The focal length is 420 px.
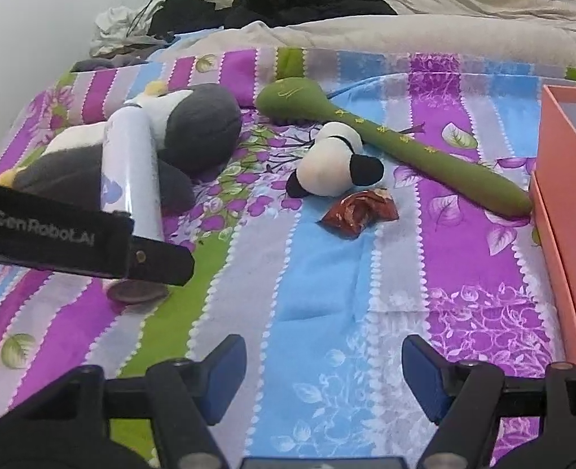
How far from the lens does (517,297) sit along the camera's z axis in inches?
10.17

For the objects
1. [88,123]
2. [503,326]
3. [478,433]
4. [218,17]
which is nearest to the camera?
[478,433]

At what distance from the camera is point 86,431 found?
66 millimetres

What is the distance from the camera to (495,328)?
9.48 inches

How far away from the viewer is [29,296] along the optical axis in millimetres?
355

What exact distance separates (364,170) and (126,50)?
166.9 cm

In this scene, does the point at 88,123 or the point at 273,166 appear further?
the point at 88,123

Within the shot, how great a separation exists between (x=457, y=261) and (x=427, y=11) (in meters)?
0.83

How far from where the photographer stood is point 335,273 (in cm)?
31.3

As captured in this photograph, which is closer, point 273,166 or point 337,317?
point 337,317

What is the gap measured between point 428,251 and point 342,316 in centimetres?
9.7

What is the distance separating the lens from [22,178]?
38.4 cm

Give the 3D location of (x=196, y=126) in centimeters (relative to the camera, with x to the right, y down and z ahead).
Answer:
(-10.5, -12.2, 45.8)

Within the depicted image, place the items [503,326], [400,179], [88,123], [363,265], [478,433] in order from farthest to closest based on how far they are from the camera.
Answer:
1. [88,123]
2. [400,179]
3. [363,265]
4. [503,326]
5. [478,433]

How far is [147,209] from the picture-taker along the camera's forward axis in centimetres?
35.0

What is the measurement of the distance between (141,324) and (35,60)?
160.8 centimetres

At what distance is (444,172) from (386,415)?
26.0 cm

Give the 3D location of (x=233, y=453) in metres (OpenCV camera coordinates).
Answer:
(-0.031, 0.116, 0.202)

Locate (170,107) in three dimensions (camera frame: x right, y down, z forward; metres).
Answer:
(-0.135, -0.144, 0.452)

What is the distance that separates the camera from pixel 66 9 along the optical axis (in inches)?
58.21

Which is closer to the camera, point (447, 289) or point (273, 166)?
point (447, 289)

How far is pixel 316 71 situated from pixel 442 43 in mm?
205

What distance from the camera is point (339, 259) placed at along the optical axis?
1.073ft
